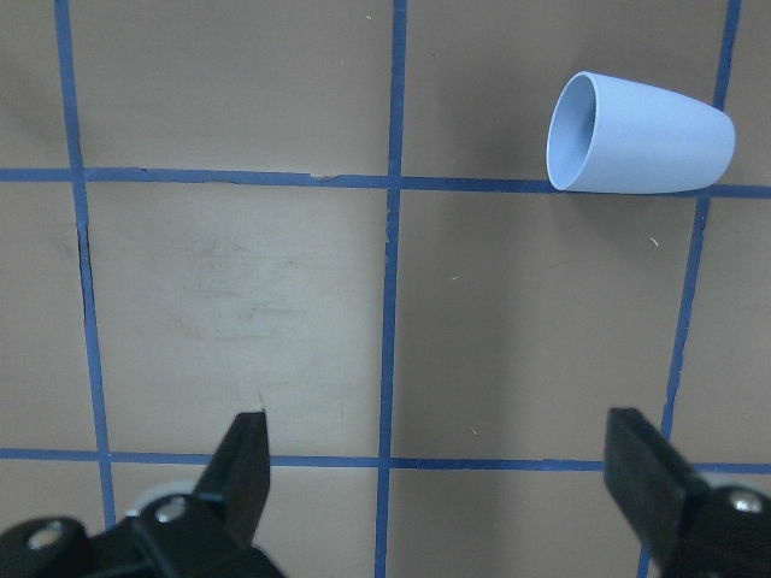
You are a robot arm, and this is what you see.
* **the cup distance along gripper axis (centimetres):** 21.3
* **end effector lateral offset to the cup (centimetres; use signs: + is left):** -12.8
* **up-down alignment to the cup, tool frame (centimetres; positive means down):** -8.9
